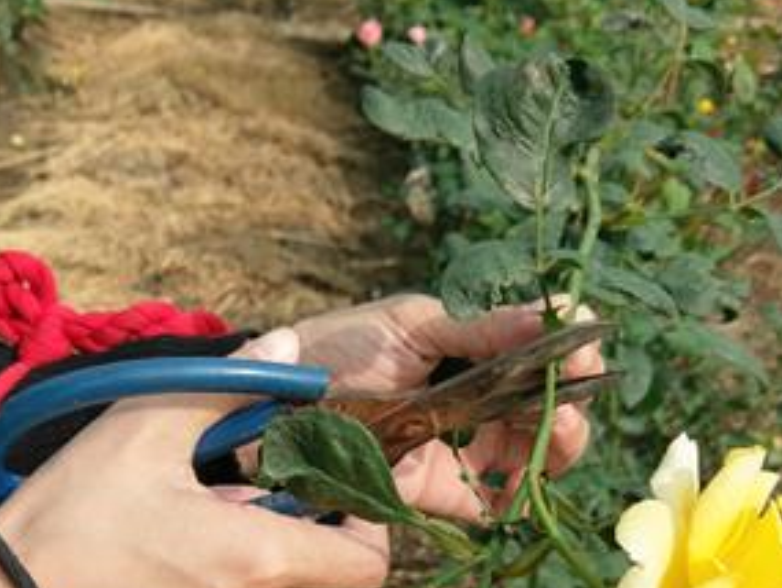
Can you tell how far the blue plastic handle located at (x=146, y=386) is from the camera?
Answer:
approximately 51.9 centimeters
